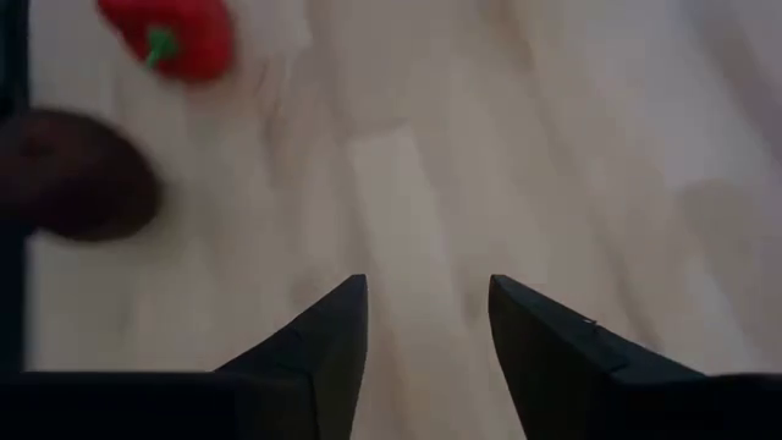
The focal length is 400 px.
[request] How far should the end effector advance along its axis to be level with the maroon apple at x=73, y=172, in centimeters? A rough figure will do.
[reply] about 8 cm
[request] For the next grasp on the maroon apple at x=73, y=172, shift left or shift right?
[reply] left
